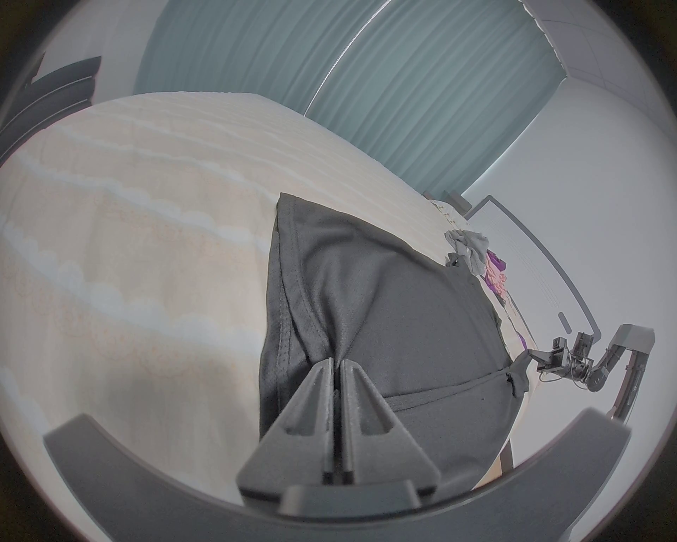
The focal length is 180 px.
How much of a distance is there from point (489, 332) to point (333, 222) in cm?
41.2

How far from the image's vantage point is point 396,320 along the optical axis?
16.4 cm

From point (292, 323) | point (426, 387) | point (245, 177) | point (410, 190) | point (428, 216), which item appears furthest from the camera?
point (410, 190)

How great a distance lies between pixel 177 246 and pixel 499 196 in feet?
7.166

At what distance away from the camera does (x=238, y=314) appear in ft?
0.317

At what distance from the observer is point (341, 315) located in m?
0.128

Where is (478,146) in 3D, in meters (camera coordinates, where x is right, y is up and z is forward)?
(1.350, 1.200, 1.272)

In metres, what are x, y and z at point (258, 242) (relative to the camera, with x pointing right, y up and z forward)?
(-0.063, 0.022, 0.137)

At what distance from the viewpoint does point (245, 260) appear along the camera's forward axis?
0.121 m

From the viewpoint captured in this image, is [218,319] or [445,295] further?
[445,295]

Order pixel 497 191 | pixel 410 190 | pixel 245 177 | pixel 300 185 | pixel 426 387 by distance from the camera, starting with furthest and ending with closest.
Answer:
1. pixel 497 191
2. pixel 410 190
3. pixel 300 185
4. pixel 245 177
5. pixel 426 387

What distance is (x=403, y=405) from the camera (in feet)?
0.365

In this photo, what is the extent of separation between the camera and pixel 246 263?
120 millimetres

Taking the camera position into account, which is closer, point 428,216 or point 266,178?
point 266,178

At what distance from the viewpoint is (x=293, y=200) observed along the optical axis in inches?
7.14

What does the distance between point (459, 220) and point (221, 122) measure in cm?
144.6

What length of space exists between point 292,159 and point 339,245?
214mm

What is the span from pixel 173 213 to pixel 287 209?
0.101 m

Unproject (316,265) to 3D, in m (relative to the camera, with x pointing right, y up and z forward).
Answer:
(-0.018, 0.004, 0.149)

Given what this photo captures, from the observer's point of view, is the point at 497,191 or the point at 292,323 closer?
the point at 292,323

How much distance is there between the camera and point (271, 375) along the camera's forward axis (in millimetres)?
87

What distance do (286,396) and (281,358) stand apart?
0.070ft

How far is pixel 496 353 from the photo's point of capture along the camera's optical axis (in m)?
0.278
